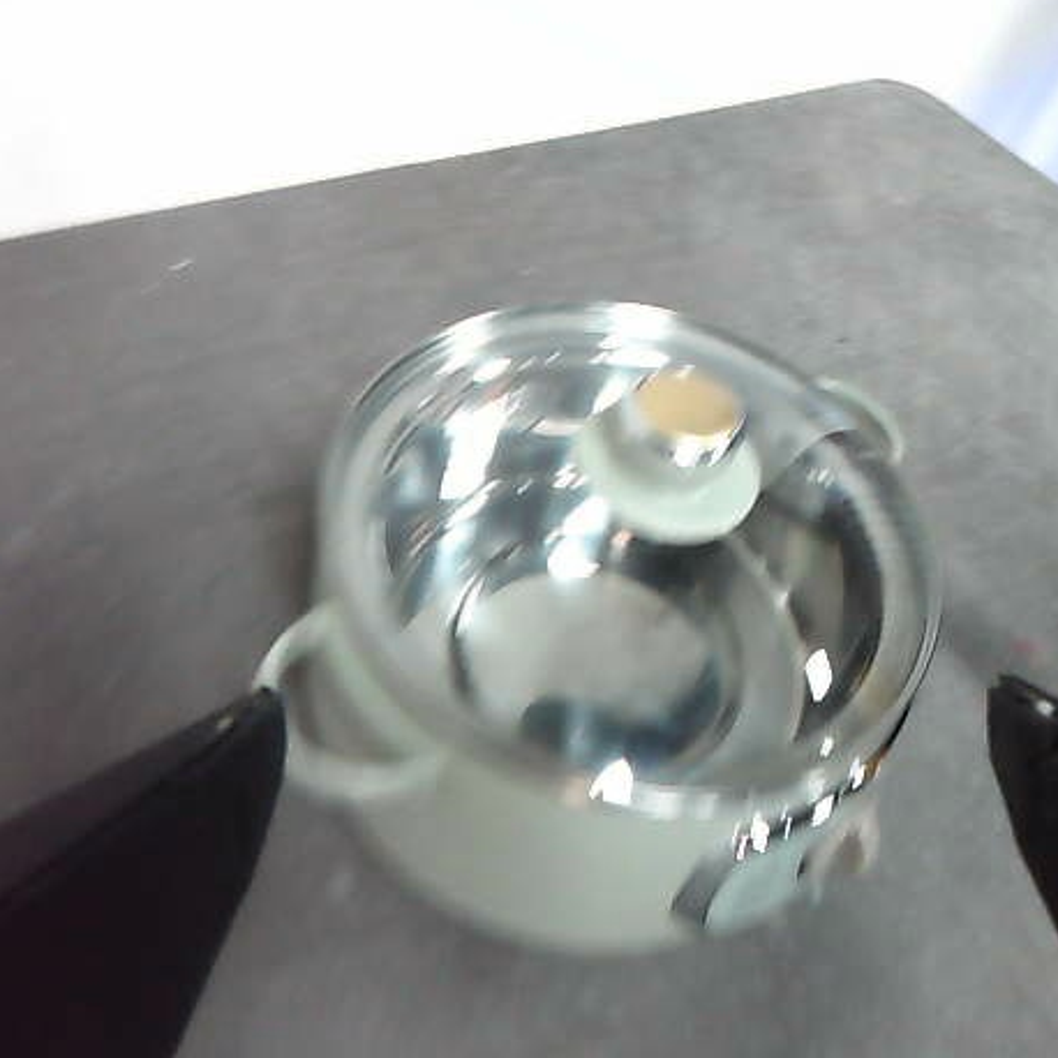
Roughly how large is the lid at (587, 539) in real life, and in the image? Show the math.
Real span ~ 23.6 cm
Opposite edges: (338, 433), (915, 680)
Apparent span = sqrt((915 - 338)**2 + (680 - 433)**2) = 628 px
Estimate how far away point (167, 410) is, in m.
0.57
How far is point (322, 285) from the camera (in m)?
0.66
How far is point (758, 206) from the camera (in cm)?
84.0
